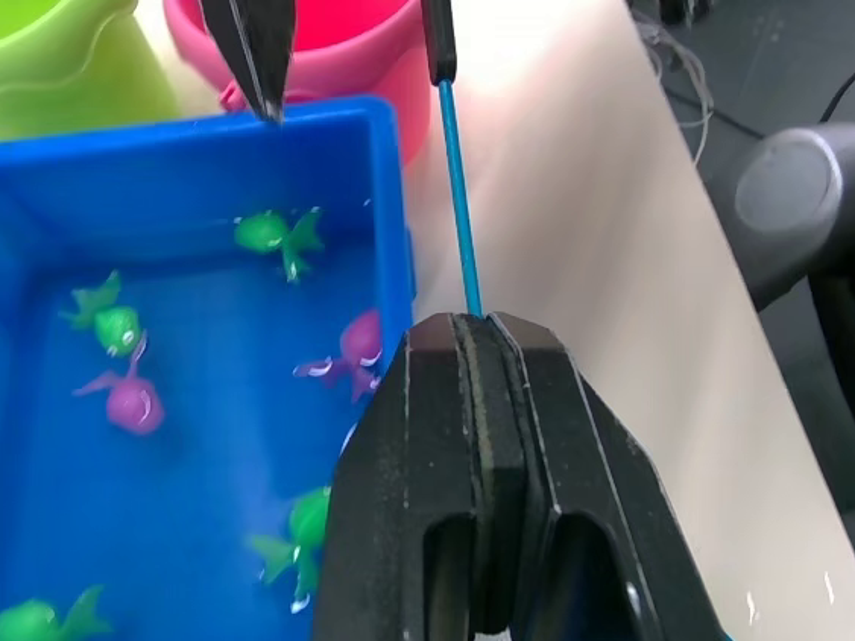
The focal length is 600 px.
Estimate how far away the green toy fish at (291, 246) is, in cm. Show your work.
Physical span ~ 3.4 cm
Edges: (247, 249), (323, 244)
Apparent span = sqrt((323 - 247)**2 + (249 - 244)**2) = 76 px
Depth = focal length * physical span / apparent span = 600 * 3.4 / 76 = 26.8 cm
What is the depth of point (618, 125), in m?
0.324
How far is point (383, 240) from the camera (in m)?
0.214
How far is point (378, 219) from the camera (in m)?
0.217
